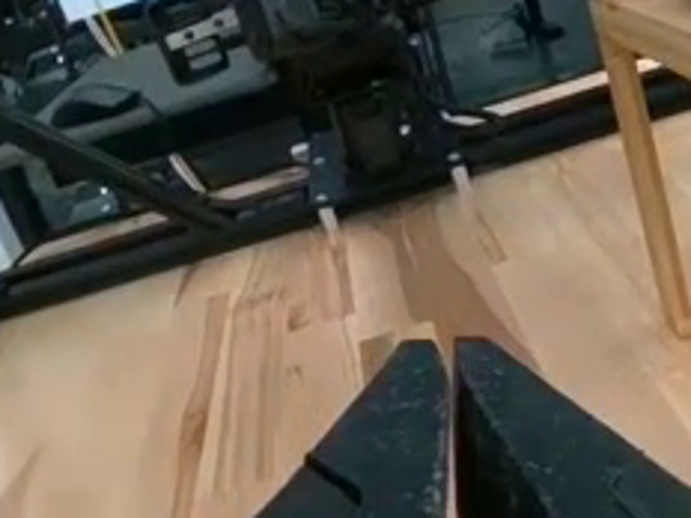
pixel [454, 242] z distance from camera: 65 centimetres
viewer distance to pixel [376, 305]: 60 centimetres
pixel [650, 37] distance from lens: 35 centimetres
pixel [609, 138]/pixel [7, 513] closer to camera: pixel [7, 513]
pixel [299, 4] distance from lens: 56 centimetres
pixel [635, 230] distance from lens: 59 centimetres
Distance (pixel [7, 513], pixel [299, 4]): 32 centimetres
